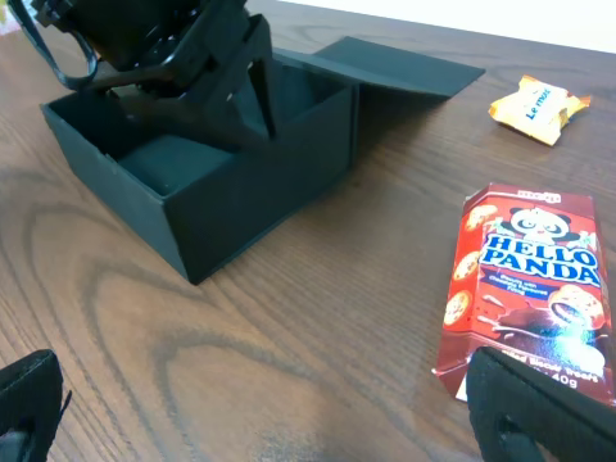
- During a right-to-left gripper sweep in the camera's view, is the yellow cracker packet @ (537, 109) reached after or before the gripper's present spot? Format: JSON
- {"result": "before"}
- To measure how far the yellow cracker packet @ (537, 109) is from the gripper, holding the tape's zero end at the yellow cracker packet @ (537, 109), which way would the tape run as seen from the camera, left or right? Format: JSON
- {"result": "left"}
